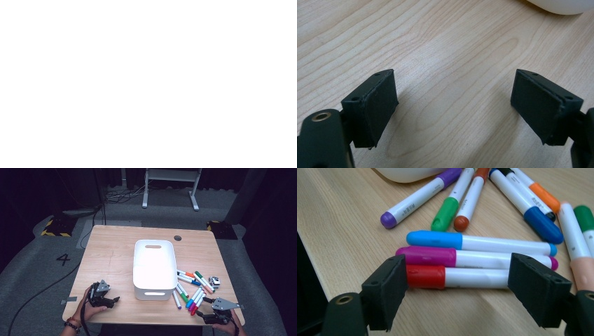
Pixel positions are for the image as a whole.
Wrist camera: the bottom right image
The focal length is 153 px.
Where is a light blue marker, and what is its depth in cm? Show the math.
Position in the image: (479, 242)
Opposite edges: (406, 236), (556, 250)
Span in the image = √((556 - 406)² + (250 - 236)²) = 151 px
True span ≈ 13.5 cm
Depth = focal length × true span / span in the image = 153 × 13.5 / 151 = 13.7 cm
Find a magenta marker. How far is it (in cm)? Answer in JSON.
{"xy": [472, 258], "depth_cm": 12.5}
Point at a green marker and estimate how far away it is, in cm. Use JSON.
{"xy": [447, 211], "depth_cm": 15.4}
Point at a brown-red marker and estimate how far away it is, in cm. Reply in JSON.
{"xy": [468, 202], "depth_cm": 16.2}
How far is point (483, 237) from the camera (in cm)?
13.8
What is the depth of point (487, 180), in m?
0.22
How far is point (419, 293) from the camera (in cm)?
11.7
